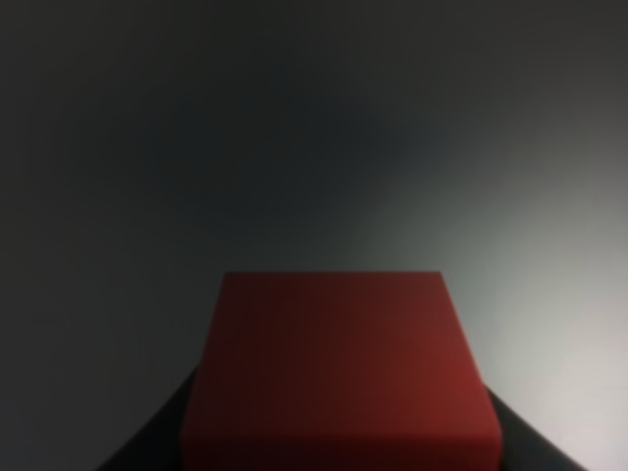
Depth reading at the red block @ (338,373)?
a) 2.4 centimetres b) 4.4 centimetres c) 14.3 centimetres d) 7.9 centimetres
d
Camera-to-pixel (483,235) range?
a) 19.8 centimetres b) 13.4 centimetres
a
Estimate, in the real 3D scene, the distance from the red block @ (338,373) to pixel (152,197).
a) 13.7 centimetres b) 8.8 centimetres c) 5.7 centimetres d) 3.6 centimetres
a
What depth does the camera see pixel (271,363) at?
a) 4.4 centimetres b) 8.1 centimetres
b
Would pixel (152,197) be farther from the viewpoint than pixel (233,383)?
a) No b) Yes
b
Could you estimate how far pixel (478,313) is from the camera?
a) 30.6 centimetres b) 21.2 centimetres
b
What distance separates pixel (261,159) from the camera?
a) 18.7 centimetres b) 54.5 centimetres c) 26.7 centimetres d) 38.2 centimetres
a
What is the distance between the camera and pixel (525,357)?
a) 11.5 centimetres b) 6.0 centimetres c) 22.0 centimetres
c
